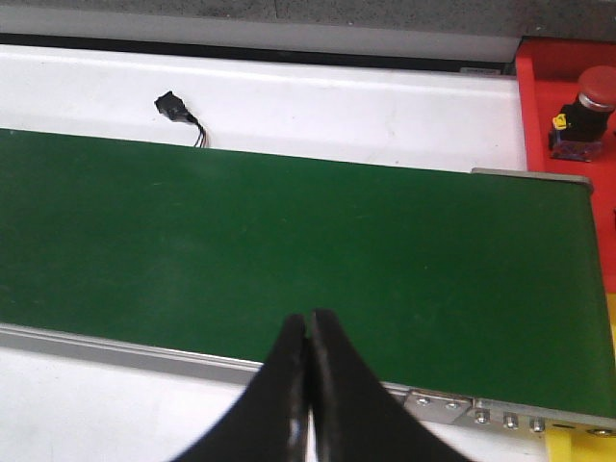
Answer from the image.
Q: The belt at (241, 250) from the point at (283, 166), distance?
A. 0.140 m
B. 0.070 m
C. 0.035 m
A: B
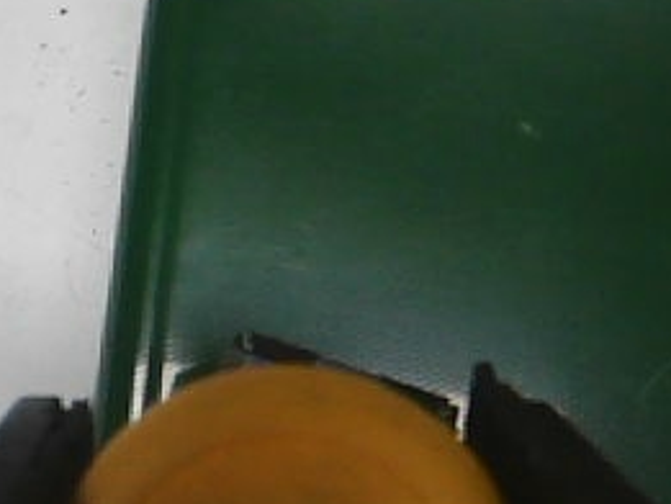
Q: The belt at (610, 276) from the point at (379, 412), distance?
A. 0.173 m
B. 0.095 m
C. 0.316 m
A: B
